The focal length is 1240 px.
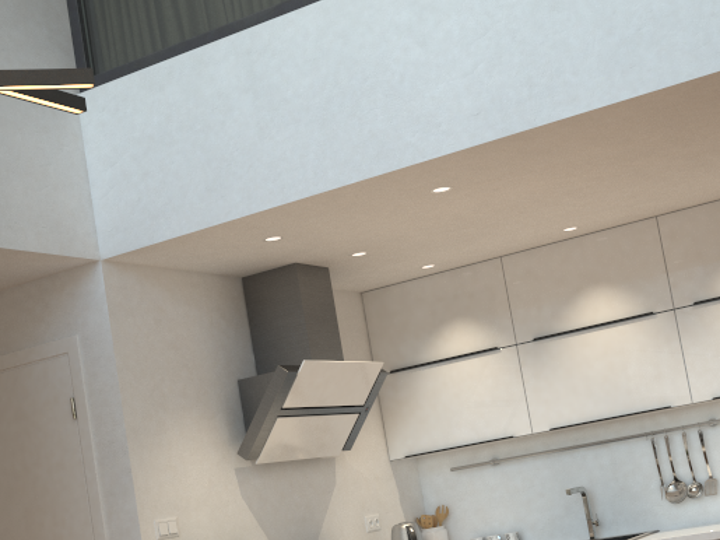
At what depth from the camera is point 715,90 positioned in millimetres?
4101

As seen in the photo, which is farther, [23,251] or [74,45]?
[74,45]

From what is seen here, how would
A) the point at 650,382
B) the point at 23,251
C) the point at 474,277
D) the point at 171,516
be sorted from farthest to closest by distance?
the point at 474,277 > the point at 650,382 > the point at 171,516 > the point at 23,251

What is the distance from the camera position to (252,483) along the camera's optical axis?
5.64 m

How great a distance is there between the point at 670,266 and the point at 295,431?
200cm

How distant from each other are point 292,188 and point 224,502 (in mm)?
1555

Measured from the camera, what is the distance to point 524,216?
5.60 m

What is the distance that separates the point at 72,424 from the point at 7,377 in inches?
16.0

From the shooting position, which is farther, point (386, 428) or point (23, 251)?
point (386, 428)

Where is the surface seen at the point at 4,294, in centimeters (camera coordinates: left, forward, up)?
(150, 539, -11)

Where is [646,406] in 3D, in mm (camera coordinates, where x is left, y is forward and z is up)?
(-1420, 6037, -673)

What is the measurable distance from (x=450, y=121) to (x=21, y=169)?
1.69m

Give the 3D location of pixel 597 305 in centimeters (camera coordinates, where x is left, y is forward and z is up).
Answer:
(-120, 621, -18)

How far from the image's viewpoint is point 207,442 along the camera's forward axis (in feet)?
17.8

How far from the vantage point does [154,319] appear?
533 cm

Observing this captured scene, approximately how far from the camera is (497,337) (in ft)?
21.3

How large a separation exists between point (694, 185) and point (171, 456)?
2588 millimetres

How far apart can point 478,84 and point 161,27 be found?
1476mm

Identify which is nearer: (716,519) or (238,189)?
(238,189)

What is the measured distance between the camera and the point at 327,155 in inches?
182

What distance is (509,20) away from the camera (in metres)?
4.29

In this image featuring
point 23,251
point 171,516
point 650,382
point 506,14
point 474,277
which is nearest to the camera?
point 506,14

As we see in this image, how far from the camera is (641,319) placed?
20.0ft
